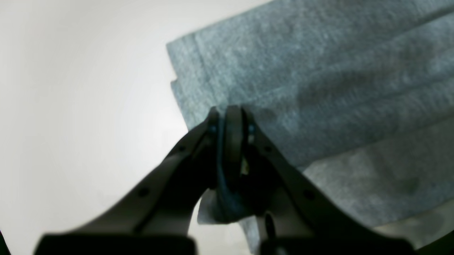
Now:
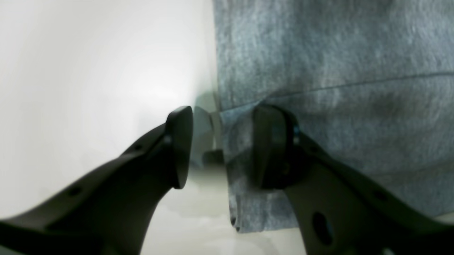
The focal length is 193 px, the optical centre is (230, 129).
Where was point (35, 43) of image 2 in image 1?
[114, 154]
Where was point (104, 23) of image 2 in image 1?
[145, 132]
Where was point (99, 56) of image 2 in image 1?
[147, 150]
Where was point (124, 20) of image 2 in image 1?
[155, 127]
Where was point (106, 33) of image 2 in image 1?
[148, 137]
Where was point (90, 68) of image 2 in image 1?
[145, 158]
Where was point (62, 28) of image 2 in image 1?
[126, 142]
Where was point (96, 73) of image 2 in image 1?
[149, 160]
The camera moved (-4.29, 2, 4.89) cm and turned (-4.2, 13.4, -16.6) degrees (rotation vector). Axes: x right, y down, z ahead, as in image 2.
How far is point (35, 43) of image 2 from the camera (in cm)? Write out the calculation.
In image 1: (114, 154)
Lens distortion: too large to triangulate
Depth ≈ 10.2 cm
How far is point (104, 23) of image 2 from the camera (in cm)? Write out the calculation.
In image 1: (145, 132)
Lens distortion: small
With the camera's turn undone = (145, 132) rotated by (4.2, -13.4, 16.6) degrees = (89, 82)
Parallax in y = 82 - 23 = 59 px
Pixels from centre = 82 - 129 = -47 px
Depth = (focal length × move down - pixels from centre × move ahead) / parallax = (193 × 2 - (-47) × 4.89) / 59 = (386 - (-229.83)) / 59 = 615.83 / 59 = 10.4 cm
